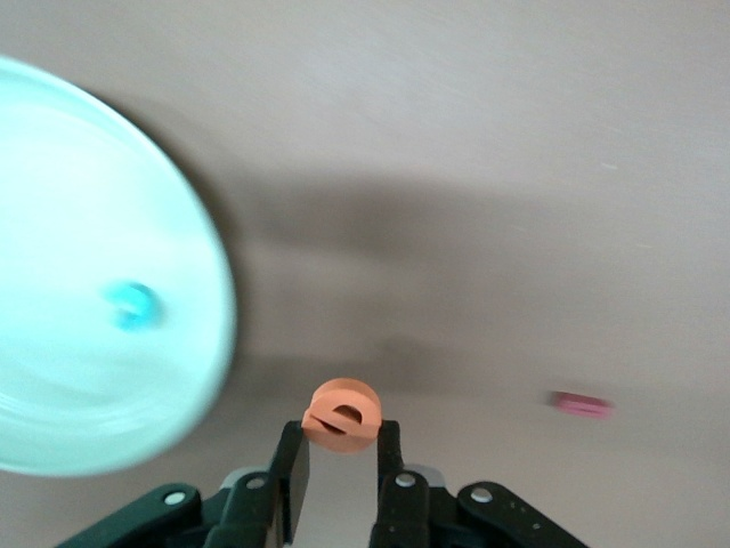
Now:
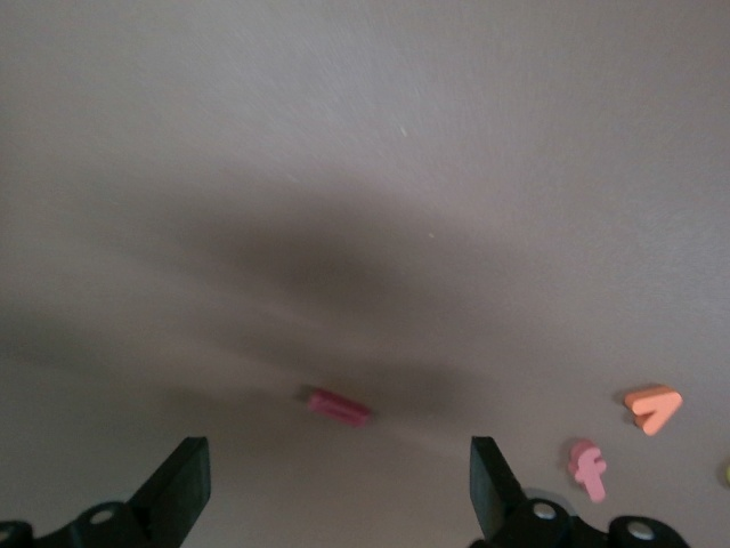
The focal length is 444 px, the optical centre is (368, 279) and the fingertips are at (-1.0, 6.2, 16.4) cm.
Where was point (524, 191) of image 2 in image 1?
out of view
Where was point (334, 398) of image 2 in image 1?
[580, 399]
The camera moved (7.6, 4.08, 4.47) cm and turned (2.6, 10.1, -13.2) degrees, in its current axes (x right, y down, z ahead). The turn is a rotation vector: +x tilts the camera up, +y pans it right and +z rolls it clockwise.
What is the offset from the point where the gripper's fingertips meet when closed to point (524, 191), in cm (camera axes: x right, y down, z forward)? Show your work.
Match in image 1: out of view, so can't triangulate
Depth by eye ≈ 19.0 cm
Right of the camera = (x − centre x) × depth ÷ focal length = (524 − 368) × 19.0 ÷ 444 = 6.7 cm
Down from the camera = (y − centre y) × depth ÷ focal length = (191 − 279) × 19.0 ÷ 444 = -3.8 cm
Offset = (right, down, depth) − fingertips = (6.7, -3.8, 19.0) − (-1.0, 6.2, 16.4) = (7.7, -10.0, 2.6) cm
Is that point where the fingertips would close? no
